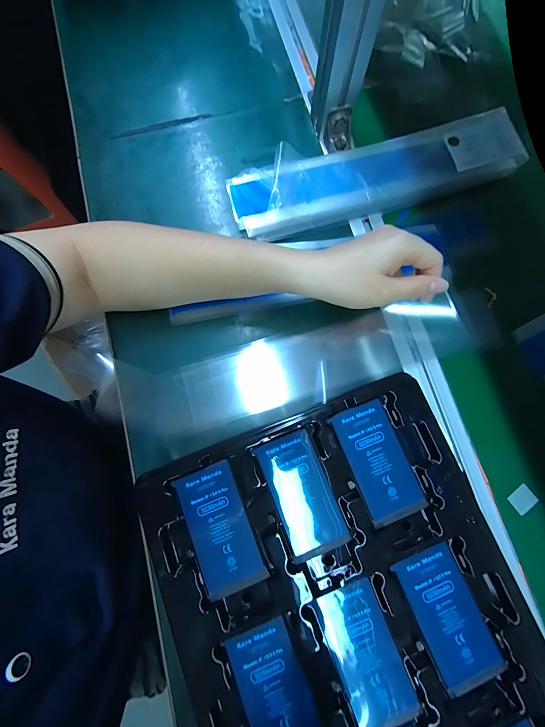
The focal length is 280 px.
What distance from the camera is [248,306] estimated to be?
1.035 feet

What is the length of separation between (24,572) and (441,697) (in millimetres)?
278

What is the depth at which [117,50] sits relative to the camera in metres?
0.386

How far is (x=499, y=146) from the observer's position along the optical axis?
0.320 metres

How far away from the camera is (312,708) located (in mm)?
183

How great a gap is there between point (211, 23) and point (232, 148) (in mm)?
221

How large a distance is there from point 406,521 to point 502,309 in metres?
0.261

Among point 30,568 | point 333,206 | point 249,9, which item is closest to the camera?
point 30,568

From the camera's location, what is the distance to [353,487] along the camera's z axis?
209 millimetres

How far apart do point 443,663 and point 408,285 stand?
0.272 meters

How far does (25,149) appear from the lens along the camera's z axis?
74.2cm

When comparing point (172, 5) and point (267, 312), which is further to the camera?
point (172, 5)

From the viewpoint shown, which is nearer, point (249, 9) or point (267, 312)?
point (267, 312)

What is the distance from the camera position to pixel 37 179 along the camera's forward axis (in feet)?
2.697

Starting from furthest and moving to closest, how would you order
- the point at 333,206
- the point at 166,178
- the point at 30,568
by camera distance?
the point at 166,178, the point at 333,206, the point at 30,568

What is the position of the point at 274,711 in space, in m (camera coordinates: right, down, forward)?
(0.001, 0.225, 0.183)

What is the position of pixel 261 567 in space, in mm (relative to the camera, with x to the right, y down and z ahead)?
(-8, 144, 199)

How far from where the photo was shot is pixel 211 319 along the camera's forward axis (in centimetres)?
31.4

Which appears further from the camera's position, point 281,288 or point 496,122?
point 496,122

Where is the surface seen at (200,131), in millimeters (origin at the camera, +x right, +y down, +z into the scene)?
(-91, -293, 358)

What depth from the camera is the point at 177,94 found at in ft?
1.204

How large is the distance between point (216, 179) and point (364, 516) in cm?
38.7

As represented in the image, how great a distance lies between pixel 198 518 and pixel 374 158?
1.318 ft
